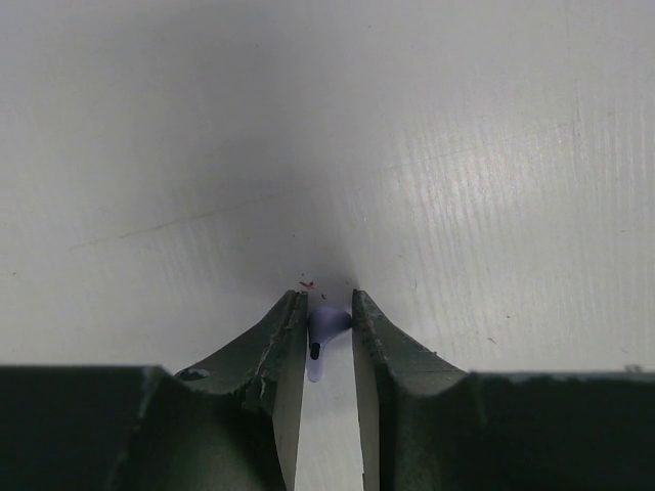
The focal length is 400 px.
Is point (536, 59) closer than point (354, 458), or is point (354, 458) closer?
point (536, 59)

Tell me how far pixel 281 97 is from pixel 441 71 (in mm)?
52

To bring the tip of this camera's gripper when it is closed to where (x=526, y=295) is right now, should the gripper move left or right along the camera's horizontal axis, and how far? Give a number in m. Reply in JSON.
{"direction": "right", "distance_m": 0.074}

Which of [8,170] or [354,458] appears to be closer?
[8,170]

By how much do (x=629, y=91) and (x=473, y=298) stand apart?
84 mm

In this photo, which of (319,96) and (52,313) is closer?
(319,96)

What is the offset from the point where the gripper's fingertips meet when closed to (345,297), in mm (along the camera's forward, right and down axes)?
(1, 6, 0)

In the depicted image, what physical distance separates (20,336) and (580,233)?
0.714 feet

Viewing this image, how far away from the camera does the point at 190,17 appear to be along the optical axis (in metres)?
0.127

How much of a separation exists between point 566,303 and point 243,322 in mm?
122

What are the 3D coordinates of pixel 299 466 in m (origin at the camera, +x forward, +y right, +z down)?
(0.172, -0.012, 0.094)

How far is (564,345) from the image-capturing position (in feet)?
0.501

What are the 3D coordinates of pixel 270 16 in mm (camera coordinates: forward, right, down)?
(126, -18, -74)

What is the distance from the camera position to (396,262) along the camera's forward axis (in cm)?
14.6

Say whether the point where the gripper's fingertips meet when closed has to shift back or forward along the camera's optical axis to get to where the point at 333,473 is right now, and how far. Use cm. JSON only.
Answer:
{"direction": "forward", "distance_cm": 2.3}

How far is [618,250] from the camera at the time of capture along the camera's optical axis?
0.142 metres

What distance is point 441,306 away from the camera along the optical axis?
0.493 ft

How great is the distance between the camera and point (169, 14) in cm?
12.7

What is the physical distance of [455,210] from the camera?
14.0 cm

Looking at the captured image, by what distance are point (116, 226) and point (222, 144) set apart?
0.166 ft

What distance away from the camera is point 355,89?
5.15 inches

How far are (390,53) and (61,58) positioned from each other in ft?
0.354

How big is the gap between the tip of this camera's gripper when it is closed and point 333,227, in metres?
0.027

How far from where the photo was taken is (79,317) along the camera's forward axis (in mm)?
156

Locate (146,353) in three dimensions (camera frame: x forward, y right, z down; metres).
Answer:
(0.160, -0.072, 0.042)
